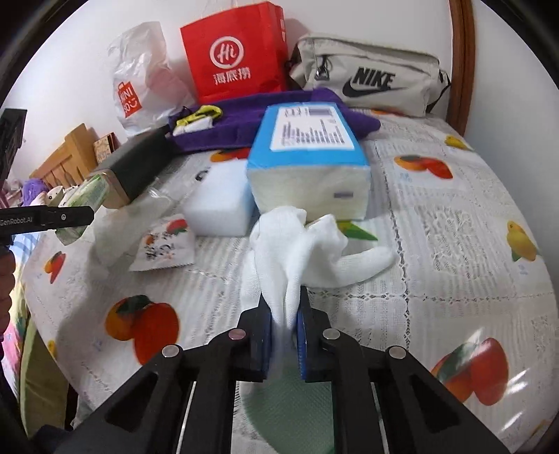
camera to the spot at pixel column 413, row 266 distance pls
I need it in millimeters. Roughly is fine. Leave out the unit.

137

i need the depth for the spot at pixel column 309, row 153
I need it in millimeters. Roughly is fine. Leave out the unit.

144

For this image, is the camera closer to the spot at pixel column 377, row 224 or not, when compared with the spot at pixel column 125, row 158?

yes

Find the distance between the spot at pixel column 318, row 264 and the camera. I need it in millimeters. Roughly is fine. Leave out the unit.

126

